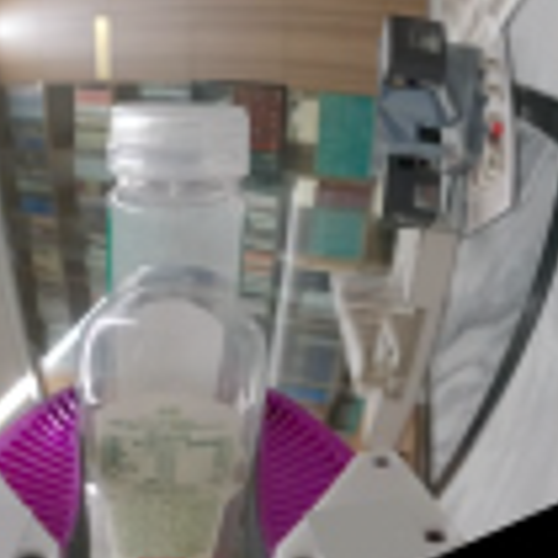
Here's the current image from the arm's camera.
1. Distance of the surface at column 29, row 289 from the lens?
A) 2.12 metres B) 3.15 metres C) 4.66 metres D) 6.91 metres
B)
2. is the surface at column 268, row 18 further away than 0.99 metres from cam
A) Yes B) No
A)
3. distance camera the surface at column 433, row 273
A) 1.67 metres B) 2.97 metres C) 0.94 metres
C)
